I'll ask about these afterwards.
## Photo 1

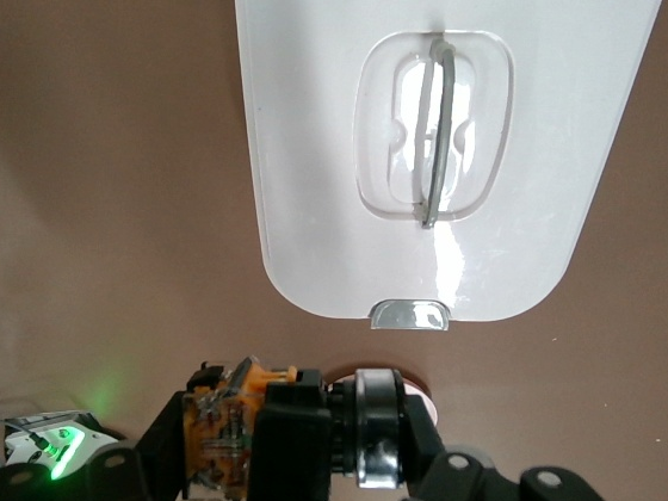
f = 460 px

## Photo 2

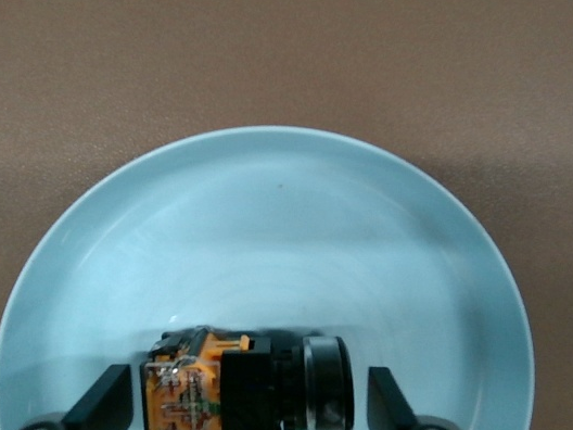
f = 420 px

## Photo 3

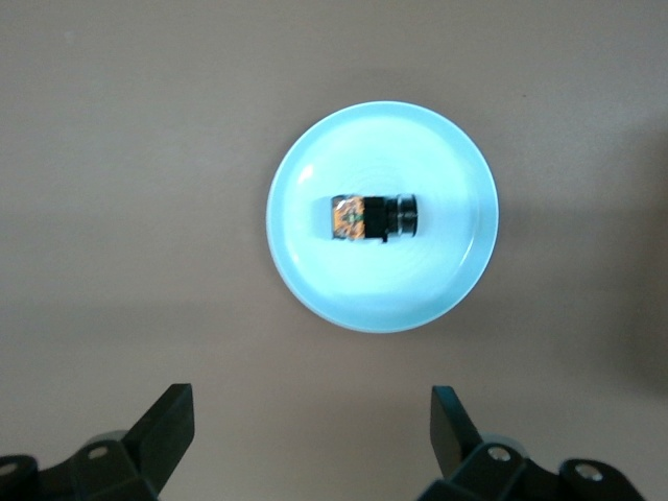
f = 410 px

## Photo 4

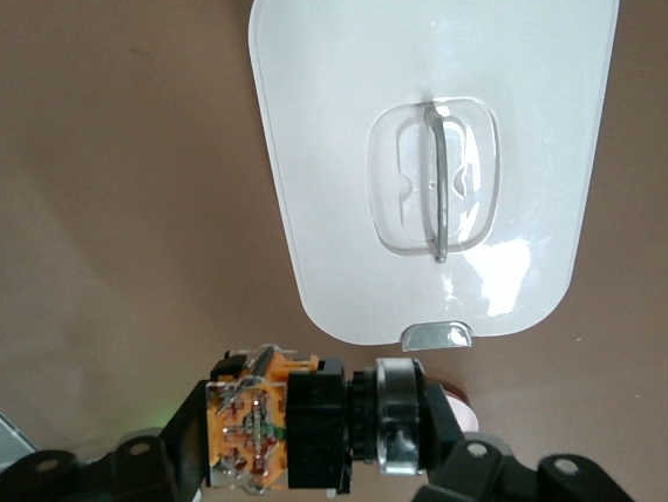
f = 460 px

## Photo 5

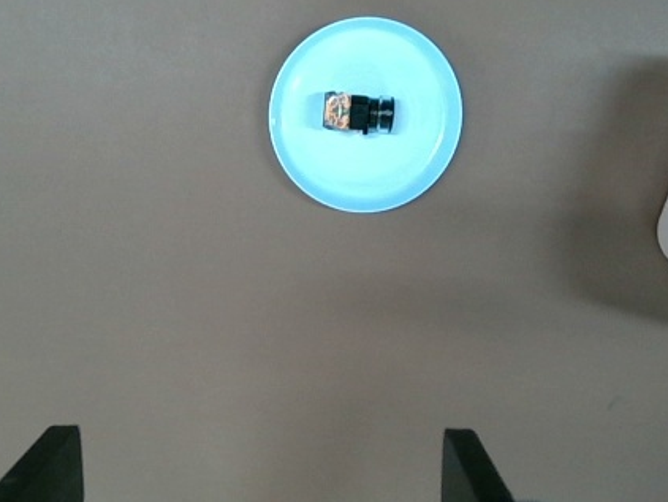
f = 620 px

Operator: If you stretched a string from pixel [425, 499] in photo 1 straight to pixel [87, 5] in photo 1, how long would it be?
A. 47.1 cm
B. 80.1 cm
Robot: A
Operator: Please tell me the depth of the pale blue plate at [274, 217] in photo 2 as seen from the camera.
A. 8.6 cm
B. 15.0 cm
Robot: B
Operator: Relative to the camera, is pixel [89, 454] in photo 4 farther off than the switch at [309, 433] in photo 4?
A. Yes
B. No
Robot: A
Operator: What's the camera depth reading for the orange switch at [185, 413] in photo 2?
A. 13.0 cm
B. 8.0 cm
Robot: A
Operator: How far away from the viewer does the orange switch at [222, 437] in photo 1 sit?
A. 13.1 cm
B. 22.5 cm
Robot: A
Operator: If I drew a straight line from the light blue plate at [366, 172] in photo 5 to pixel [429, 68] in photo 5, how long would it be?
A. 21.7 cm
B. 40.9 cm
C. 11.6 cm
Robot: C
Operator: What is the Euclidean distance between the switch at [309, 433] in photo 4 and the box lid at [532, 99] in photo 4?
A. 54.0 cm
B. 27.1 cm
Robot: B
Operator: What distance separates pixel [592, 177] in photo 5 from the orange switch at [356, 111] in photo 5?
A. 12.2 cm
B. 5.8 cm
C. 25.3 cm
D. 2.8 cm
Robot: C
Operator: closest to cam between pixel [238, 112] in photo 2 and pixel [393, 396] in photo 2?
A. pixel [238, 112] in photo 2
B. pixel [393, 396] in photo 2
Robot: B
